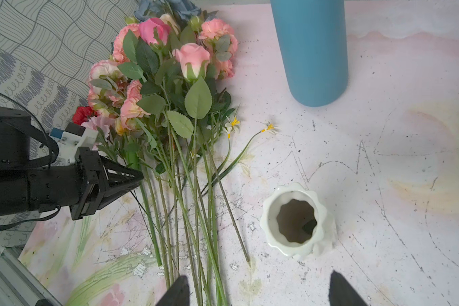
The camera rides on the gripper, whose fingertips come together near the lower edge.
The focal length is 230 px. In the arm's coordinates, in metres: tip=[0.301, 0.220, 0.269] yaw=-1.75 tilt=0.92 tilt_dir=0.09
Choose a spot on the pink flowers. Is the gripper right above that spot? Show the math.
Pink flowers: pixel (192, 58)
Going straight down, the gripper lands at: (317, 271)
Gap right in the image ≈ -0.164 m
Gap up in the image ≈ 0.301 m
Image right, in the arm's axes = (cos(yaw), sin(yaw)) = (cos(-1.75), sin(-1.75)) = (-0.178, -0.984)
Image up, in the arm's axes = (-sin(yaw), cos(yaw)) = (0.984, -0.178)
Move = gap right × image right + gap up × image up = -0.164 × (-0.178, -0.984) + 0.301 × (0.984, -0.178) = (0.325, 0.108) m
New position = tip + move = (0.301, 0.220) + (0.325, 0.108) = (0.626, 0.328) m
Distance to move = √(0.325² + 0.108²) = 0.342 m
Lined up (within 0.02 m)? 0.342 ≥ 0.02, so no
